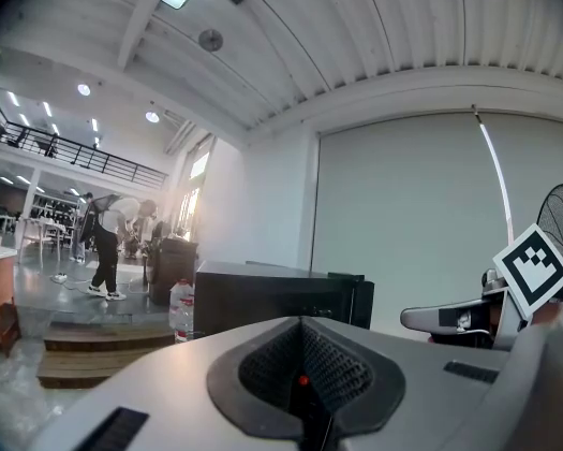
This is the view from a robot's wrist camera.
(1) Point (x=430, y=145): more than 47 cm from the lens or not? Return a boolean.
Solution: True
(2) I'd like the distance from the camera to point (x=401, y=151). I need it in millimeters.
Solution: Roughly 1310 mm.
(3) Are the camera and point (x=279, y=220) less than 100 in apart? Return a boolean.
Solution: True
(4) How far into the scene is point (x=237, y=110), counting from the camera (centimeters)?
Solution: Roughly 214.4 cm.
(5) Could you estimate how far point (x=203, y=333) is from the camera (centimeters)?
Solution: Roughly 25.9 cm.
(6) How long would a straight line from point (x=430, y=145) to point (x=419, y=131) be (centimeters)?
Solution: Roughly 20.9 cm.
